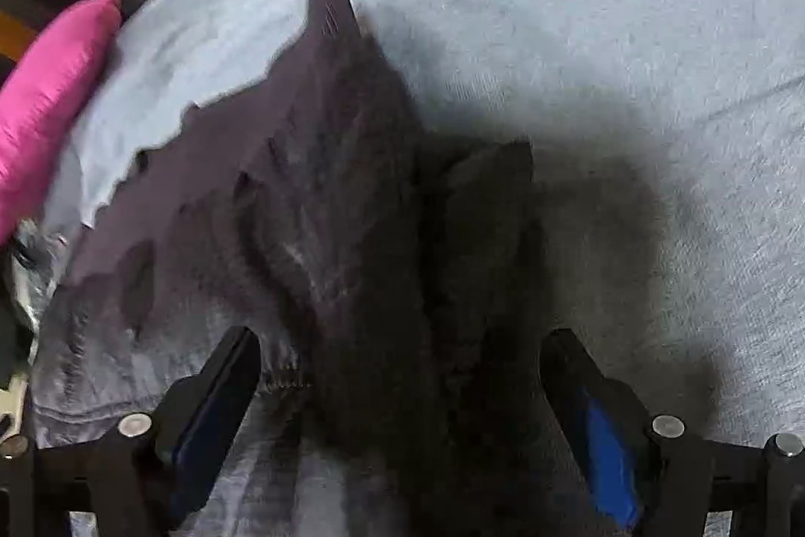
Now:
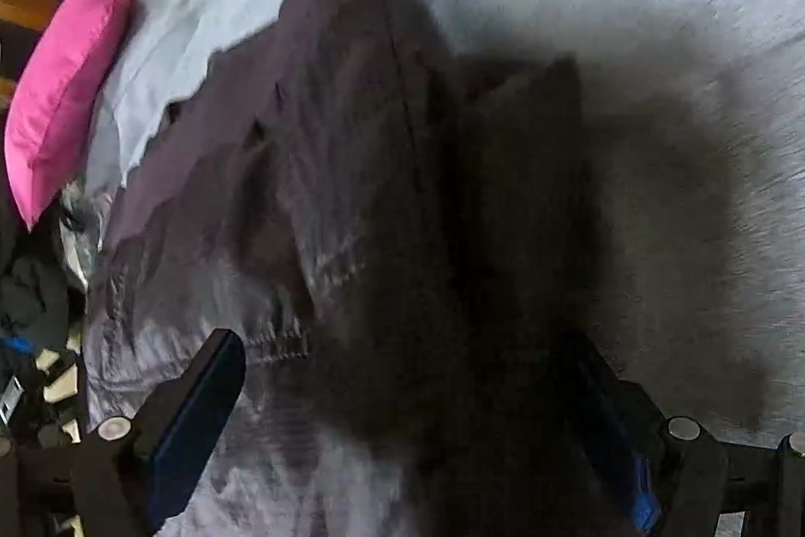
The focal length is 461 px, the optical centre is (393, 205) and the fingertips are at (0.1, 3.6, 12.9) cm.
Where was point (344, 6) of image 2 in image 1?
[344, 66]
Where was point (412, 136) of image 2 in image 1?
[400, 189]
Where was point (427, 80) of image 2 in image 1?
[413, 143]
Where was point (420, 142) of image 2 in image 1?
[405, 195]
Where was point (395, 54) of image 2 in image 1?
[390, 113]
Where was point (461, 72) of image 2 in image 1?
[428, 144]
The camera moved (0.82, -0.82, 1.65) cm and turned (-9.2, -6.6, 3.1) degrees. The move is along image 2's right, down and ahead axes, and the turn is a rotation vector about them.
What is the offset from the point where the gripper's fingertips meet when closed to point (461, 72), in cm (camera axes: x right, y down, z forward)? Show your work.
Match in image 1: (428, 144)
Lens distortion: too large to triangulate
Depth ≈ 14.7 cm
Right of the camera ≈ 2.2 cm
Down from the camera ≈ -4.4 cm
Offset = (right, down, depth) - fingertips = (2.2, -4.4, 14.7) - (0.1, 3.6, 12.9) = (2.1, -8.0, 1.8) cm
Would closing now pinch that exact spot? no
